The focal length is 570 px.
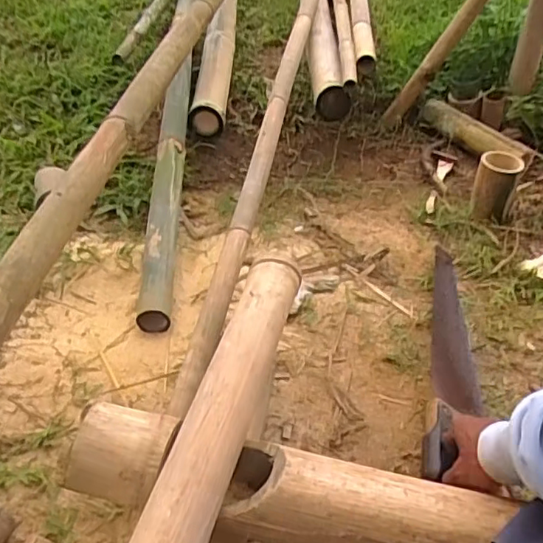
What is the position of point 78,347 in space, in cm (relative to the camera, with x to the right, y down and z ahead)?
(-27.9, 11.0, 81.9)

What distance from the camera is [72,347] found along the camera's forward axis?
0.818 m

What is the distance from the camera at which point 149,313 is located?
843 mm

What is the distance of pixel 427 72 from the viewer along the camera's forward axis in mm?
1241

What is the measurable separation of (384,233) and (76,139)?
700mm

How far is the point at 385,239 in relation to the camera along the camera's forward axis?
1046 millimetres

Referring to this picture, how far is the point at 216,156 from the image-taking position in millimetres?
1231

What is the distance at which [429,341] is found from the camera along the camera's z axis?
871mm

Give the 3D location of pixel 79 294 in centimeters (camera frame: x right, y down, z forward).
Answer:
(-30.7, 3.6, 90.3)

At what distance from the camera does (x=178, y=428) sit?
0.543m

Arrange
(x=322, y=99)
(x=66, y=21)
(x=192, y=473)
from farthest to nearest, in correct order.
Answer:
(x=66, y=21)
(x=322, y=99)
(x=192, y=473)

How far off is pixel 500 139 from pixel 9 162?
40.60 inches

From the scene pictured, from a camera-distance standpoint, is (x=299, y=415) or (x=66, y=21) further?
(x=66, y=21)

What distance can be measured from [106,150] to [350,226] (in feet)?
1.511

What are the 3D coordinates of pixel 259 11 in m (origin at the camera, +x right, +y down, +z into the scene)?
(-0.036, -0.775, 1.688)

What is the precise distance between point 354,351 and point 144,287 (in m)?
0.333

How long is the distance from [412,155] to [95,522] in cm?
96.3

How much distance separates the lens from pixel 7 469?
0.683 meters

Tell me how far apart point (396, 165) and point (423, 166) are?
58 mm

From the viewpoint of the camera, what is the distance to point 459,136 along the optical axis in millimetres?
1265

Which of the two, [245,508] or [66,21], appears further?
[66,21]

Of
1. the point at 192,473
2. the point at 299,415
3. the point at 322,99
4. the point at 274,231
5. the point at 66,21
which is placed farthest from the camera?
the point at 66,21

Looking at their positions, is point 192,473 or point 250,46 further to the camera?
point 250,46
